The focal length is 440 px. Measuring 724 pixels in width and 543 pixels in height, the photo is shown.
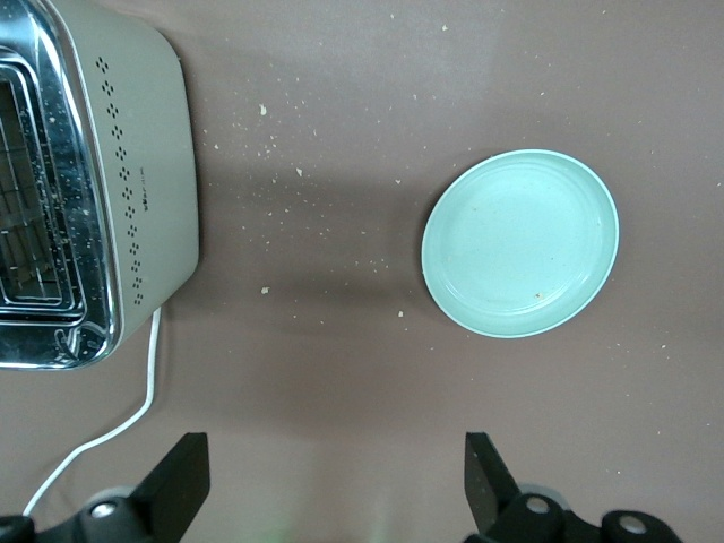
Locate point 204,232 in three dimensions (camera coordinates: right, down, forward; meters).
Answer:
(-0.169, -0.046, 0.456)

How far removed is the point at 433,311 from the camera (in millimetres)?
493

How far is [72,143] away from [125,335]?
0.446 feet

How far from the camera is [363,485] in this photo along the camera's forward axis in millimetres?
589

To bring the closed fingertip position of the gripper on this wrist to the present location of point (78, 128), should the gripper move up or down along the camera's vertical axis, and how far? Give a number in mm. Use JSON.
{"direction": "up", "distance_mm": 147}

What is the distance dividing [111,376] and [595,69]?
0.61 metres

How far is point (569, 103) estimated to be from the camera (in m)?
0.41

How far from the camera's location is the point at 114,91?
10.96 inches

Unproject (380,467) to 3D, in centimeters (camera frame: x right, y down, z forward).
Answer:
(2.0, 25.3, 57.7)

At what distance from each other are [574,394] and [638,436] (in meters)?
0.12

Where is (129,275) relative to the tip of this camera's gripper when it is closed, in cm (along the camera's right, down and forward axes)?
(-15.6, -6.3, 14.2)

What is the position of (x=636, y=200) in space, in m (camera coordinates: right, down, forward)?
(0.279, -0.078, 0.449)

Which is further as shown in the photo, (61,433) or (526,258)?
(61,433)

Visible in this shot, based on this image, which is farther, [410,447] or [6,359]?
[410,447]

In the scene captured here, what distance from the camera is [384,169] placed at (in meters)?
0.43

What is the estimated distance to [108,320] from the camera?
29.6 centimetres

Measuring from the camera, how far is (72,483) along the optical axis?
583 millimetres

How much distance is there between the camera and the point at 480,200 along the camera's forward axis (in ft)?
1.45

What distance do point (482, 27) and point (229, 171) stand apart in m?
0.27

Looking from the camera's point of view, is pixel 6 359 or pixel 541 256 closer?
pixel 6 359

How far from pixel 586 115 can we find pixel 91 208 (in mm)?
425

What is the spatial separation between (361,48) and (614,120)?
0.25 metres

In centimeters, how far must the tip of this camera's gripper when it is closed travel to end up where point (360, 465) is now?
45.1

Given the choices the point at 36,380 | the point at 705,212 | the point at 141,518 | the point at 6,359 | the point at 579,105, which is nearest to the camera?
the point at 141,518

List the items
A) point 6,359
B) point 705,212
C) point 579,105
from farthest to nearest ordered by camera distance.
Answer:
1. point 705,212
2. point 579,105
3. point 6,359

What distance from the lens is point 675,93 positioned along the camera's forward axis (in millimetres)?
412

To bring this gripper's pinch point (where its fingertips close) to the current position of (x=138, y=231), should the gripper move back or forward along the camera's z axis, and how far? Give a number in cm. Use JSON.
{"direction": "forward", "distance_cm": 14.9}
